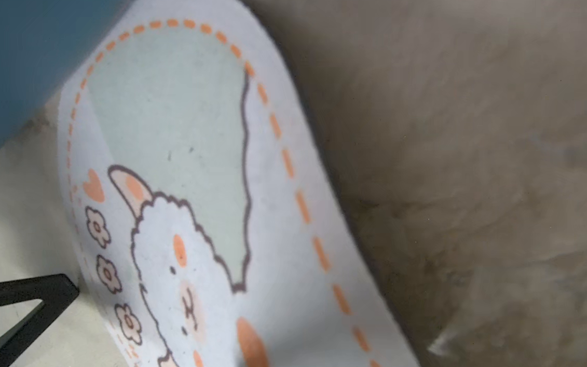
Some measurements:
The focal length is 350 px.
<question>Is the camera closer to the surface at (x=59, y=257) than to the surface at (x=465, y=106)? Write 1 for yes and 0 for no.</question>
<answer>0</answer>
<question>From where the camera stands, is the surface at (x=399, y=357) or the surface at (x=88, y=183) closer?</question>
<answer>the surface at (x=399, y=357)</answer>
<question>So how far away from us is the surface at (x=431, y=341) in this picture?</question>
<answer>approximately 8.1 cm</answer>
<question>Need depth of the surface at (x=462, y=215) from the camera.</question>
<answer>approximately 7.0 cm</answer>
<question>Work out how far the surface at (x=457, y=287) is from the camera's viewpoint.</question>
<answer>approximately 7.5 cm</answer>
